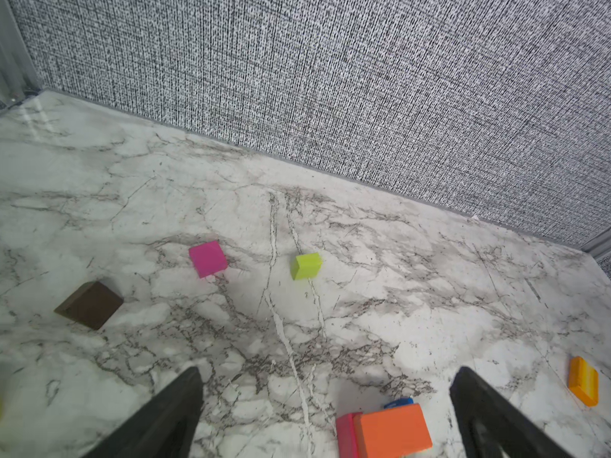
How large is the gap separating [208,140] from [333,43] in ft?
0.772

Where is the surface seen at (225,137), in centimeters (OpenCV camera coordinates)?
(-13.8, -15.0, 47.0)

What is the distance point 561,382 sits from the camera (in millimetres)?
317

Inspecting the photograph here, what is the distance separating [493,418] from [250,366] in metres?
0.217

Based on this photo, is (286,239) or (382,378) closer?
(382,378)

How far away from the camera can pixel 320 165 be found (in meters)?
0.501

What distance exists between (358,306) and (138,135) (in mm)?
383

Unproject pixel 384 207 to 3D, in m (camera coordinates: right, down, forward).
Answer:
(0.145, -0.036, 0.452)

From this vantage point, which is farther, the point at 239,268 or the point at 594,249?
the point at 594,249

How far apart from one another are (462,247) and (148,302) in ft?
1.557

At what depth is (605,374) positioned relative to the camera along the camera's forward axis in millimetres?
345

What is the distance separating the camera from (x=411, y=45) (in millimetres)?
369

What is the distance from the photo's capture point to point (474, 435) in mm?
66

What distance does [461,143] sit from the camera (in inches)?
18.14

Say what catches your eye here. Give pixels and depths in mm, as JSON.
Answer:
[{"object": "orange block", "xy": [390, 429], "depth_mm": 193}]

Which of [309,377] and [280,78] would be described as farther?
[280,78]

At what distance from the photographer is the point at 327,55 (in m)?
0.387

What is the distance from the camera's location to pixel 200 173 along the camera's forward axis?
37.9 centimetres
